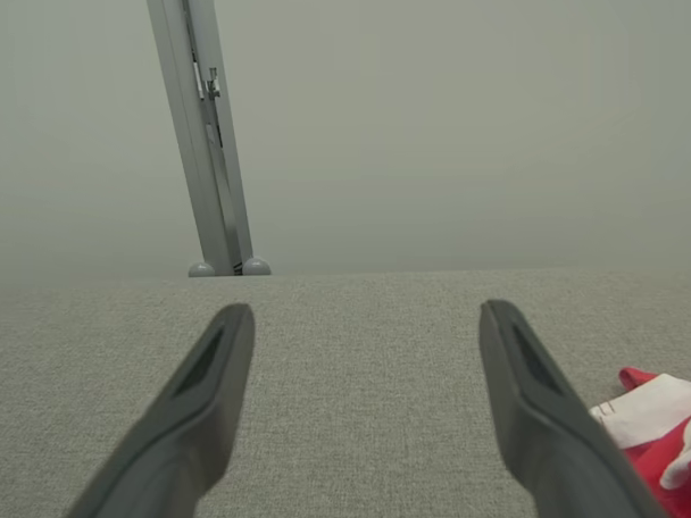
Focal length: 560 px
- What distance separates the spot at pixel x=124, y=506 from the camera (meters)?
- 0.064 m
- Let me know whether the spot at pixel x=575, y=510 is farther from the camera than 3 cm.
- Yes
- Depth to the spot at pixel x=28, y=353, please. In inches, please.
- 15.4 in
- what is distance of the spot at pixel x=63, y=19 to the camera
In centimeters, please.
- 66.9 cm
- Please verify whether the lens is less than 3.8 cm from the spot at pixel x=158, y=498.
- No
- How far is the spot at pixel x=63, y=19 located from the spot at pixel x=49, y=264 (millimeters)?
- 347 mm
